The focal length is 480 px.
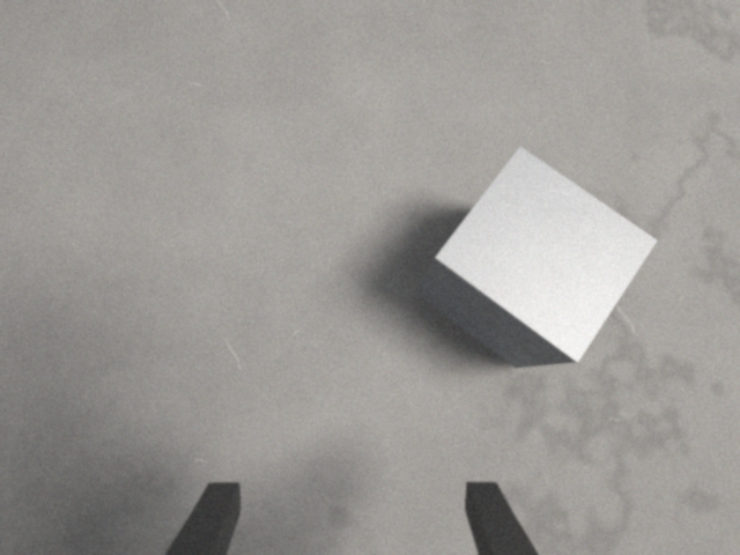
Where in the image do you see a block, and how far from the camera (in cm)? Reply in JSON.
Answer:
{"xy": [534, 266], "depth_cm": 13.6}

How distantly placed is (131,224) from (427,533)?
0.160m

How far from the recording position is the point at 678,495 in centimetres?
17.3

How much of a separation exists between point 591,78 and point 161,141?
186 millimetres

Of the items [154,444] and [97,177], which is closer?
[154,444]

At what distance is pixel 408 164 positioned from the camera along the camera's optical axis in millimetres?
198

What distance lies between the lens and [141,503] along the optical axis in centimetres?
16.8

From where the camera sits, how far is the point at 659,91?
0.209 meters

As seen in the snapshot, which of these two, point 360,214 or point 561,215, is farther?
point 360,214

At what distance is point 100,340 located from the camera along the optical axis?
0.588ft

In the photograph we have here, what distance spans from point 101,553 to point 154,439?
40mm

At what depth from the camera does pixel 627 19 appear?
8.53 inches

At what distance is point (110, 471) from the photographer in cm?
16.9

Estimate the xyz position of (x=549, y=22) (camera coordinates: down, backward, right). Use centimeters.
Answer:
(-11.4, -21.5, 8.1)

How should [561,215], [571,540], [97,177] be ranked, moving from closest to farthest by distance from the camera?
[561,215], [571,540], [97,177]

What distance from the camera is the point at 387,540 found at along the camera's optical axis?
16.7 cm

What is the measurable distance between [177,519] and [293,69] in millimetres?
181

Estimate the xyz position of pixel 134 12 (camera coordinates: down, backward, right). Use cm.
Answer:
(-11.6, -21.0, -10.3)
